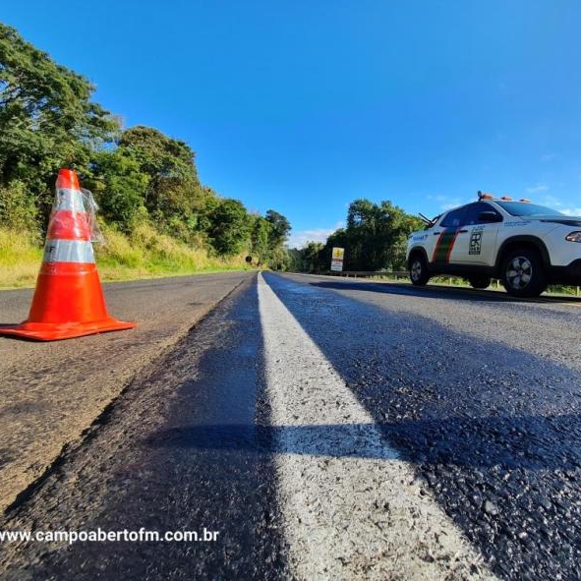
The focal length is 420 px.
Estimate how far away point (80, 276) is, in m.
2.01
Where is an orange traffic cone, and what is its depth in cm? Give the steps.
Location: (67, 276)
Opposite edges: (63, 337), (73, 170)
Span in pixels = √((73 - 63)² + (337 - 170)²) = 167 px
Real span ≈ 80.5 cm
Distance = focal length · real span / span in pixels = 420 · 80.5 / 167 = 202.5 cm
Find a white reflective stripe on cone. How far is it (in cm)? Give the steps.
Location: (69, 251)
Opposite edges: (44, 251), (92, 252)
Span in pixels = √((92 - 44)² + (252 - 251)²) = 48 px
Real span ≈ 23.4 cm
Distance = focal length · real span / span in pixels = 420 · 23.4 / 48 = 204.8 cm
